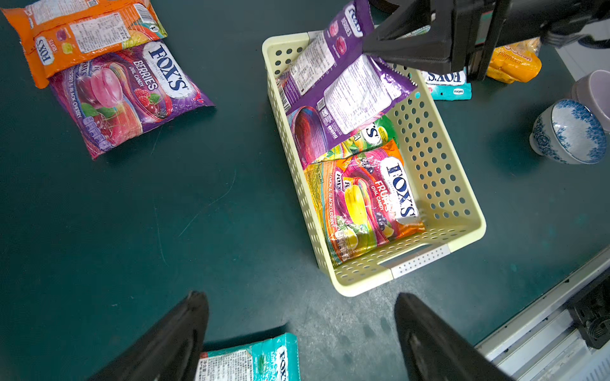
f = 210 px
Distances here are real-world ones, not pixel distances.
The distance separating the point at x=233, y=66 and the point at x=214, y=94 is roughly 0.06 metres.
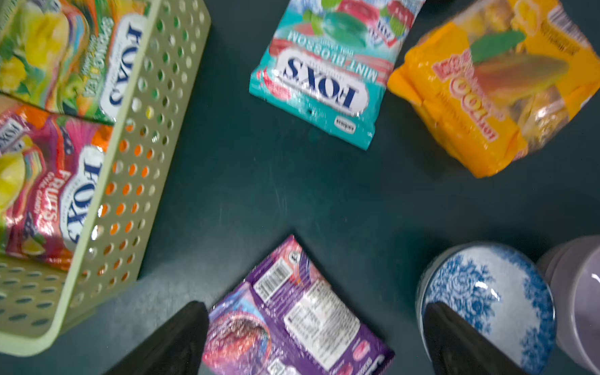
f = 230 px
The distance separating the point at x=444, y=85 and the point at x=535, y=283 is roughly 0.18 metres.
